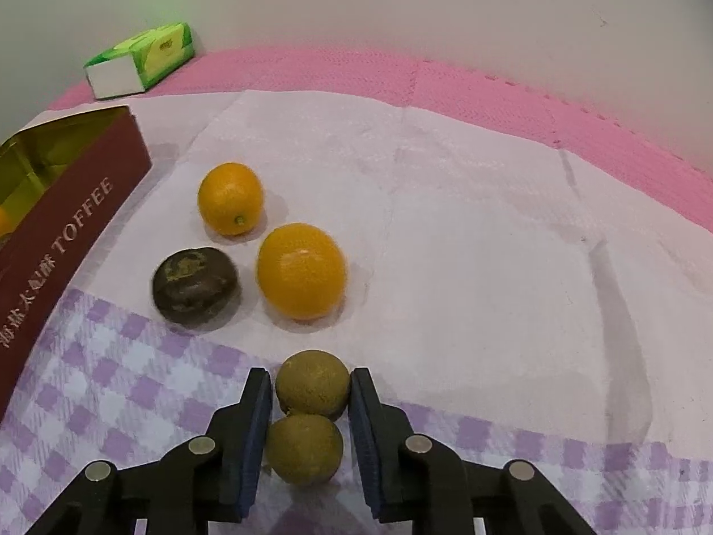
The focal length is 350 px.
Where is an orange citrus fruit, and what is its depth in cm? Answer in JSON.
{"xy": [302, 274], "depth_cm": 12.6}
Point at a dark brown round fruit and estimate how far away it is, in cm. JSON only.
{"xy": [195, 281], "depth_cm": 13.4}
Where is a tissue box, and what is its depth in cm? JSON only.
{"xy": [132, 67], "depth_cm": 31.4}
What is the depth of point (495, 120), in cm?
25.0
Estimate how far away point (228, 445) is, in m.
0.079
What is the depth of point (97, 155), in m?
0.173
